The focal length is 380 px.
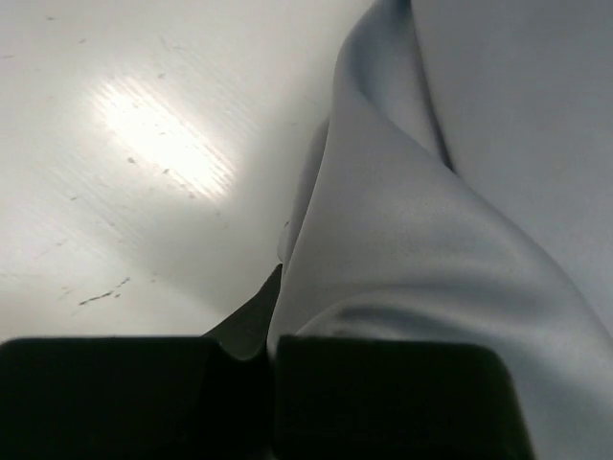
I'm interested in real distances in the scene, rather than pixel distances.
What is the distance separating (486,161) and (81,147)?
0.30 m

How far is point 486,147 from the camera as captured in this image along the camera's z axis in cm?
27.8

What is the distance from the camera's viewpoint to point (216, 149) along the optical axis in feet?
0.98

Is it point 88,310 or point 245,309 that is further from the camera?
point 88,310

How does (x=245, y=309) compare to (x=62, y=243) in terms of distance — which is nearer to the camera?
(x=245, y=309)

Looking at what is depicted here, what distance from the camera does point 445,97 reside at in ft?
0.94

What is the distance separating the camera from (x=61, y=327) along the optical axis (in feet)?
0.91

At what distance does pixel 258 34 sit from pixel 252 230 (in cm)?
15.8

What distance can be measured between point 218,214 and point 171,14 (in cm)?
15.5

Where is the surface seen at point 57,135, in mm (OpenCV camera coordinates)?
(-179, -70, 268)

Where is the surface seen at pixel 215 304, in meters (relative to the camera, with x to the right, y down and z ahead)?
(-0.075, 0.058, 0.307)

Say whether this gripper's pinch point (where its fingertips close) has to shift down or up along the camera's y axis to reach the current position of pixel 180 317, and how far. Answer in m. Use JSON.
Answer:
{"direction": "down", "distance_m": 0.051}

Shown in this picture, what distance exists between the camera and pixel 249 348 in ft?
0.23

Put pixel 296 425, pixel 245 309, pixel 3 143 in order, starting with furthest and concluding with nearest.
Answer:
pixel 3 143
pixel 245 309
pixel 296 425

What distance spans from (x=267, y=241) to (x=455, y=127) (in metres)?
0.17

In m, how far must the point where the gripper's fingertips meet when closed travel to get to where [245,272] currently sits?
0.17

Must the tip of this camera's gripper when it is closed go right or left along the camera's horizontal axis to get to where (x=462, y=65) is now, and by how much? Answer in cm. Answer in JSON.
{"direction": "right", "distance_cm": 12.7}

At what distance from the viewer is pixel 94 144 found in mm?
275

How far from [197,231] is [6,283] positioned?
138 mm

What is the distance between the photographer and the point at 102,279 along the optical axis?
283 mm

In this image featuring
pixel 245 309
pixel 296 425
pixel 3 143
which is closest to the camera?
pixel 296 425

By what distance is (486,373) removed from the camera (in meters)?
0.03

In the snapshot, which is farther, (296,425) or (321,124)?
(321,124)

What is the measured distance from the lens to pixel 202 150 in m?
0.30

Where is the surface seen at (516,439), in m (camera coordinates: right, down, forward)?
(0.016, 0.016, 0.029)

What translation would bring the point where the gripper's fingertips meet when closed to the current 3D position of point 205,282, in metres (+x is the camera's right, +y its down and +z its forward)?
(-0.075, 0.023, 0.154)

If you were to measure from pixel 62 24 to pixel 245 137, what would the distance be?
0.15 metres
